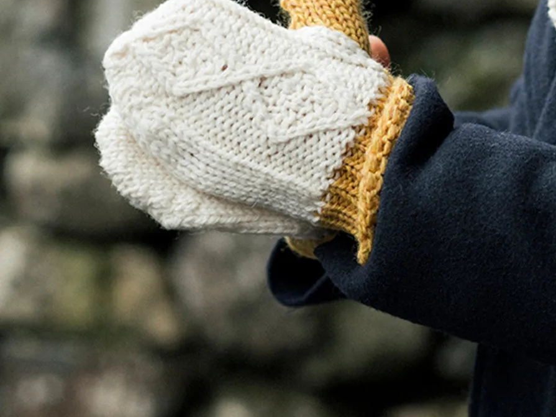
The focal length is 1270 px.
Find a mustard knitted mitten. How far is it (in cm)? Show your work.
Location: (255, 114)
Edge pixels: (110, 106), (404, 121)
Apparent size = sqrt((404 - 110)^2 + (121 - 106)^2) = 294 px
Real size ≈ 20.0 cm
Depth = focal length * real size / apparent size = 1270 * 20.0 / 294 = 86.4 cm
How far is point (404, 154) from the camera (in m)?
0.83
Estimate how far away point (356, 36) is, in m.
0.91
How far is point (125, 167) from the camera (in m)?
0.90
